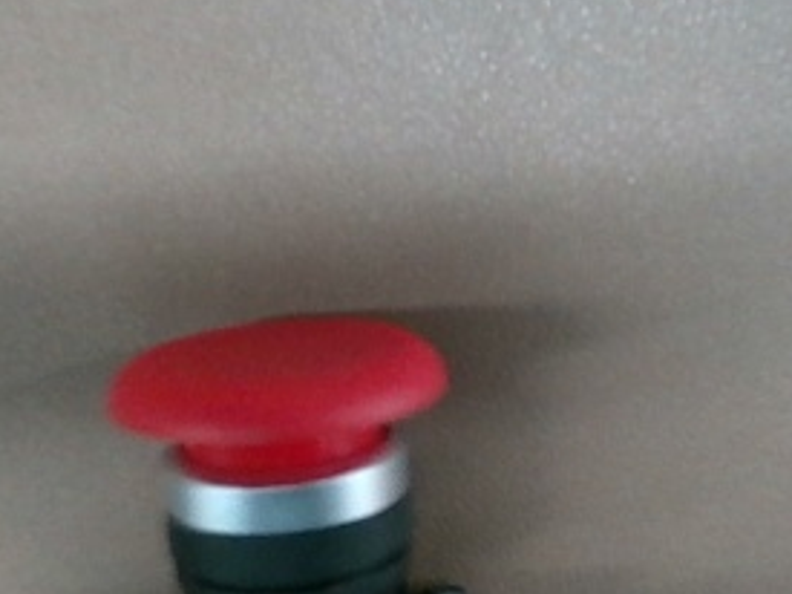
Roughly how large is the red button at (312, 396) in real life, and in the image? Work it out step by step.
Physical size: about 3.9 cm
Endpoints: (121, 424), (444, 378)
Size in pixels = sqrt((444 - 121)^2 + (424 - 378)^2) = 326 px
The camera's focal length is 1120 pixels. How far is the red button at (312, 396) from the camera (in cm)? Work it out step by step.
Distance = focal length * physical size / size in pixels = 1120 * 3.9 / 326 = 13.4 cm
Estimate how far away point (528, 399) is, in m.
0.152
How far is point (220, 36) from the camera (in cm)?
14.5
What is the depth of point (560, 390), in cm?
15.2
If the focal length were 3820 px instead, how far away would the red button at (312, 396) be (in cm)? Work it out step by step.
Distance = focal length * physical size / size in pixels = 3820 * 3.9 / 326 = 45.7 cm
